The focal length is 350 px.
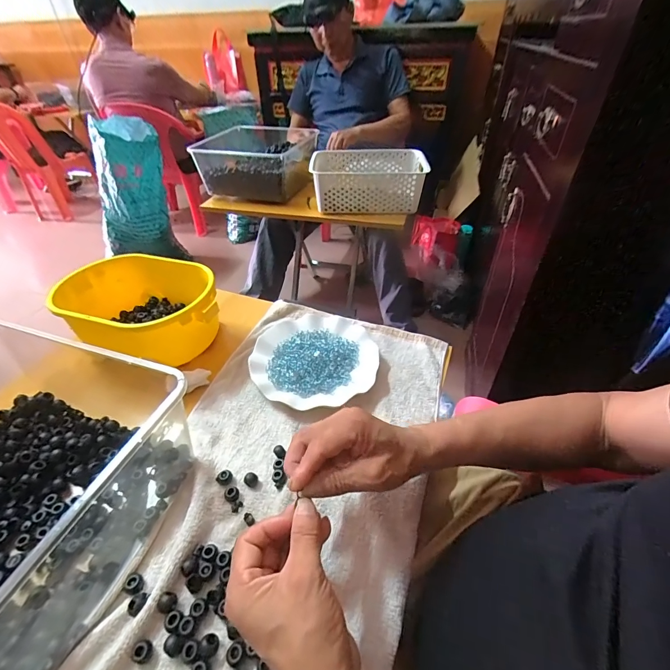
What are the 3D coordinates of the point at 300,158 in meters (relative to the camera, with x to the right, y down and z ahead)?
(-0.128, -0.651, 1.309)

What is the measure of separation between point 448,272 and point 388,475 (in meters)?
1.316

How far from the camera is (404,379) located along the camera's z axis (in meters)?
0.510

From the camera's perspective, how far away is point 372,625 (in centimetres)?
30.3

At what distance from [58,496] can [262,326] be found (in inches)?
13.13

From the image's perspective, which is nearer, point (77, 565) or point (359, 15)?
point (77, 565)

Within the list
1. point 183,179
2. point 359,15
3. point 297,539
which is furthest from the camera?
point 183,179

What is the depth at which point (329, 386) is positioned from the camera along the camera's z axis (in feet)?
1.592

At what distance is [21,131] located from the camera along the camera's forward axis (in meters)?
1.927

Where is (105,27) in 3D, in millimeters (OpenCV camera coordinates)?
(-937, -1253, 1445)

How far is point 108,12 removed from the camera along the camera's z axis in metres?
1.380

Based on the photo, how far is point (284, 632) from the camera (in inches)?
9.02

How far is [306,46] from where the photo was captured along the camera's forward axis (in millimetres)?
1394

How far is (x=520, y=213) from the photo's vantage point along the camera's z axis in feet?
2.662

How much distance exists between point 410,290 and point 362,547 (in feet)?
4.120

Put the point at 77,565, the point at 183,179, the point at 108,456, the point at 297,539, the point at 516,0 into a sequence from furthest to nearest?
the point at 183,179 → the point at 516,0 → the point at 108,456 → the point at 77,565 → the point at 297,539

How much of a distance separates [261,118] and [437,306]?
4.237 feet

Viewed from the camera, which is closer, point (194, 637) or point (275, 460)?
point (194, 637)

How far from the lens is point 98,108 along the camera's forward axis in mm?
1640

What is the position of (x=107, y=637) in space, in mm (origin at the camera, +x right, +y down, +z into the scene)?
(-193, 256, 300)

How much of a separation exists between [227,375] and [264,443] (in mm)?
128

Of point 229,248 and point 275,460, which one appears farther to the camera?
point 229,248

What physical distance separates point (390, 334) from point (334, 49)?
4.429ft
